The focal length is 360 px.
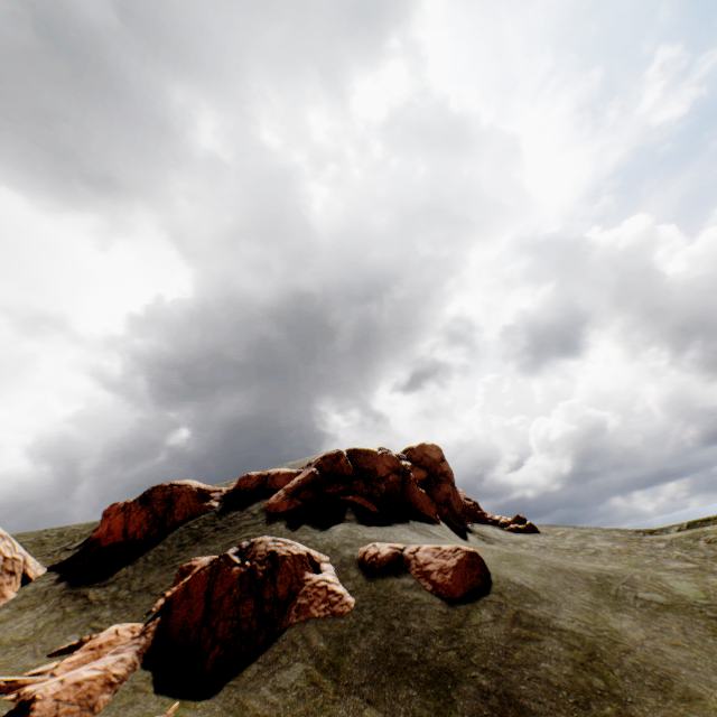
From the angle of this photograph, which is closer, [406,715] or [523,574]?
[406,715]

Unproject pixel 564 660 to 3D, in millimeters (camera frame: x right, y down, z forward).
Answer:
(5457, 8014, 9516)

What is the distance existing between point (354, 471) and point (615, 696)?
18.1m

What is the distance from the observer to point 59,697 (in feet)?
30.2

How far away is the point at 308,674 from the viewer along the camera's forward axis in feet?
33.1

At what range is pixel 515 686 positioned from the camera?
882 centimetres

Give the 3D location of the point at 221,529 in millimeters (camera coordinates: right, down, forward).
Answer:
(-7925, 9866, 20703)

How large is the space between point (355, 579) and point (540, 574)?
7499 millimetres

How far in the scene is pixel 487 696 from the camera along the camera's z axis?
28.4ft

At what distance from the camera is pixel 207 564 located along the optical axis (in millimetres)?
14703

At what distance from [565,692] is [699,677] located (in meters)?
3.97

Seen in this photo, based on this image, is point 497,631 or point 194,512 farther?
point 194,512

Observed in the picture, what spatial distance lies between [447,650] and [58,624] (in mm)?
15673

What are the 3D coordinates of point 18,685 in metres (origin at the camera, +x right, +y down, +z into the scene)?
(-10.20, 9.79, 10.75)

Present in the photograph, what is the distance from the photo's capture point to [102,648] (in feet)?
40.6

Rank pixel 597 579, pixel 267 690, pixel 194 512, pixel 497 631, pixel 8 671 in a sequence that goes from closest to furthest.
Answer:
pixel 267 690
pixel 497 631
pixel 8 671
pixel 597 579
pixel 194 512

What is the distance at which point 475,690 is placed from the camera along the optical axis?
348 inches

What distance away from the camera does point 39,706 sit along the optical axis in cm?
890

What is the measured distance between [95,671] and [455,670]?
33.2 feet

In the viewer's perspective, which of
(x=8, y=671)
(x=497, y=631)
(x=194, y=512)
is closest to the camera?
(x=497, y=631)

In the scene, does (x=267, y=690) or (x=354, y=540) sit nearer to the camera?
(x=267, y=690)

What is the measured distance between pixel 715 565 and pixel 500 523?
14043mm

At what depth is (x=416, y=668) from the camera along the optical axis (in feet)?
31.9
